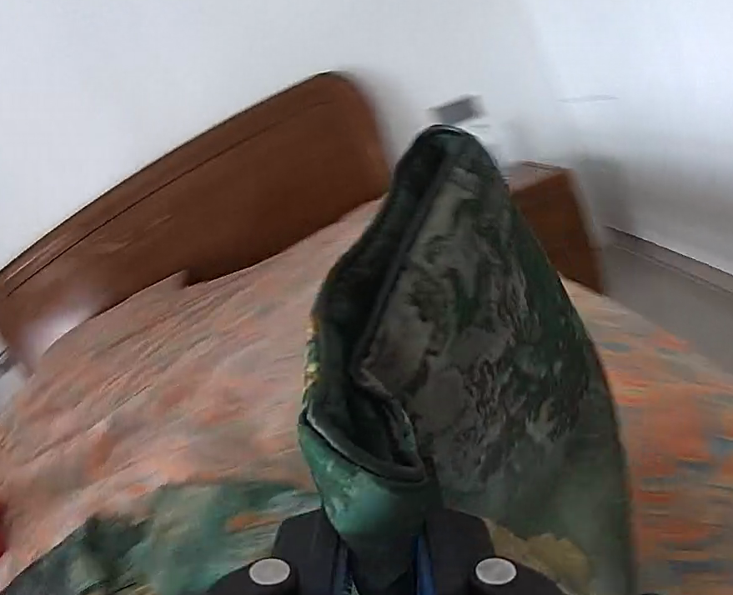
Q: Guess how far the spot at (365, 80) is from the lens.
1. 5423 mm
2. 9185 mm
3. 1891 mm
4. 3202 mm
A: 3
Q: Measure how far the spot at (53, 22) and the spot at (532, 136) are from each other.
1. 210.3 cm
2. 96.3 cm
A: 1
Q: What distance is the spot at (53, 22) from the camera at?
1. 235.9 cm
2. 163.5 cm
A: 2
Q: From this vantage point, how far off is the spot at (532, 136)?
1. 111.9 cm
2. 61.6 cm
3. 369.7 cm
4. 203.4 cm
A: 4
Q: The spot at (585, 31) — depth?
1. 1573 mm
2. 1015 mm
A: 1
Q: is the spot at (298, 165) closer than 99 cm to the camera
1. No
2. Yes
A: 1
